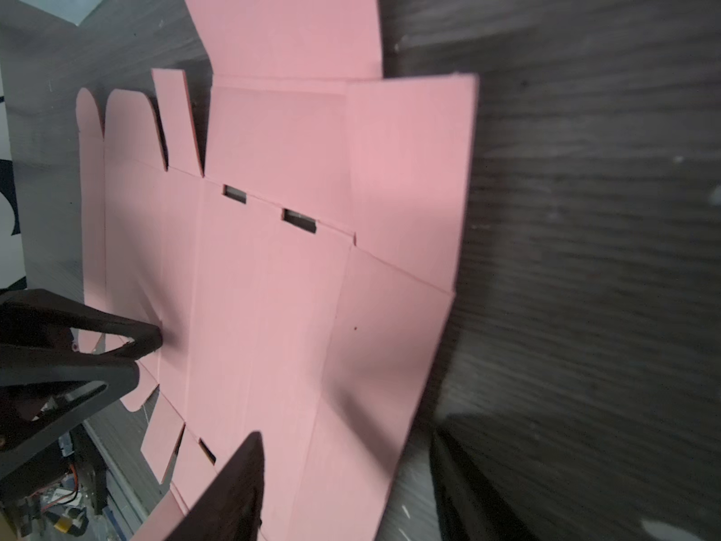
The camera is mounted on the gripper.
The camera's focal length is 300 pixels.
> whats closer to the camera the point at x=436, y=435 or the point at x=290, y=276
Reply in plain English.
For the point at x=436, y=435 versus the point at x=290, y=276, closer to the camera is the point at x=436, y=435.
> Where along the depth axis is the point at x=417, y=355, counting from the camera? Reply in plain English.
By my estimate, the point at x=417, y=355 is 96 mm from the camera.
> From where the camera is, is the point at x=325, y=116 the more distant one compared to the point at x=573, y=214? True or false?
true
